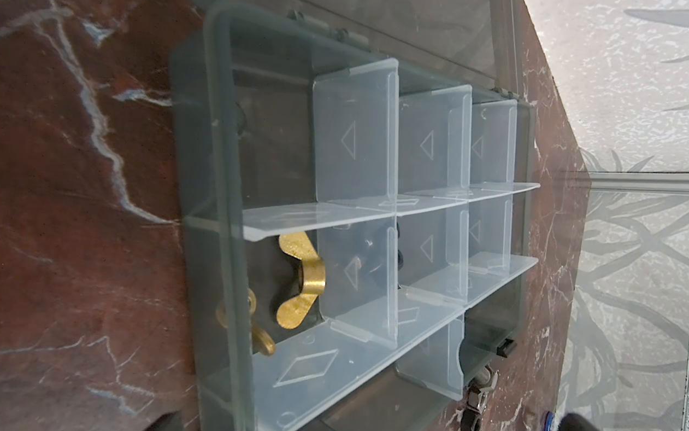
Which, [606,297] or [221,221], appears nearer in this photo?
[221,221]

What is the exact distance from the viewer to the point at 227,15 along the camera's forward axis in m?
0.117

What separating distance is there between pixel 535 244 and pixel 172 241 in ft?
1.648

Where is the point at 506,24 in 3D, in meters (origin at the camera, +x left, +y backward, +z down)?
(-0.164, -0.360, -0.178)

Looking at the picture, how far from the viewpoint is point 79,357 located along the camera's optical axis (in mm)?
137

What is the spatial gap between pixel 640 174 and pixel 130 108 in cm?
95.2

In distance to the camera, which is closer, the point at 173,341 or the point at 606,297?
the point at 173,341

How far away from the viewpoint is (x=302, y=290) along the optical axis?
0.617 ft

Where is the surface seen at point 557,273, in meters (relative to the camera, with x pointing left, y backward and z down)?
(-0.384, -0.628, 0.099)

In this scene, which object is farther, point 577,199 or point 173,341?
point 577,199

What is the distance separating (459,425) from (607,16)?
0.491 metres

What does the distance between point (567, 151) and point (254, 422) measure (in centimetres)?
66.8

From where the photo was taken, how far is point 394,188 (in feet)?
0.544

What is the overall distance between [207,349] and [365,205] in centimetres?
8.8

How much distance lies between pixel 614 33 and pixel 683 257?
0.504 m

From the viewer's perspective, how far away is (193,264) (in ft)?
0.511

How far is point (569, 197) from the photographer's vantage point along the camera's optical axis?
0.654 m

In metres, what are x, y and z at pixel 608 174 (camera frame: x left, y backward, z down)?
(-0.606, -0.792, -0.086)

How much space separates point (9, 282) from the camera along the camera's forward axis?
0.123m

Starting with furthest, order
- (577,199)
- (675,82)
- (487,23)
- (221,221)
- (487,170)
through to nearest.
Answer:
(577,199) → (675,82) → (487,23) → (487,170) → (221,221)

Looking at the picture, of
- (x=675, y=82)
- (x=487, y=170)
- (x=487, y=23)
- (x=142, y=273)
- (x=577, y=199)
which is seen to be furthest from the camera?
(x=577, y=199)

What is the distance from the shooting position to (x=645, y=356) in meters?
0.684

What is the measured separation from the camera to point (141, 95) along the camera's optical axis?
145 mm
